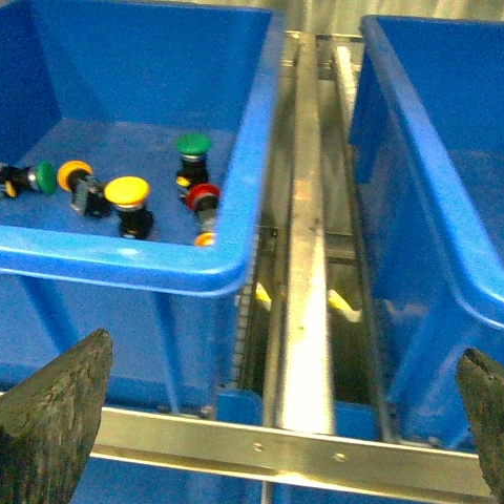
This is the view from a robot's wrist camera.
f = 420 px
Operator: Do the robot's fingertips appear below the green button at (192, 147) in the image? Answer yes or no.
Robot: Yes.
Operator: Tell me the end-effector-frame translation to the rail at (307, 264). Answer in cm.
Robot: Right 5 cm; down 13 cm; forward 25 cm.
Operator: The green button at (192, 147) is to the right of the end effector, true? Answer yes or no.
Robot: No.
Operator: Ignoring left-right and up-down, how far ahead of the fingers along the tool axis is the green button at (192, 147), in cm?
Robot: 41 cm.
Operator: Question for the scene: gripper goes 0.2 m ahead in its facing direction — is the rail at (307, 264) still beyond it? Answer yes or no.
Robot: Yes.
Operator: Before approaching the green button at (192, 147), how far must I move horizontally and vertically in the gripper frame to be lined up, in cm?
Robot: Left 7 cm; down 6 cm.
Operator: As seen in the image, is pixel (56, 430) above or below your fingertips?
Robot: Below.
